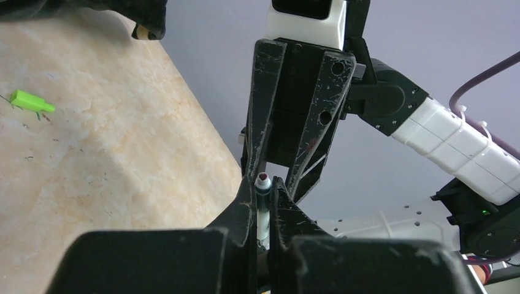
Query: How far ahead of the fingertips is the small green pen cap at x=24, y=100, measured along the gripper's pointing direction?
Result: 12.7 centimetres
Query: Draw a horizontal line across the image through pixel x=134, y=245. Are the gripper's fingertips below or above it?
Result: above
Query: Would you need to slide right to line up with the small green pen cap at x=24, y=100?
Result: no
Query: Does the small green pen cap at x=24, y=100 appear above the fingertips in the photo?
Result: yes
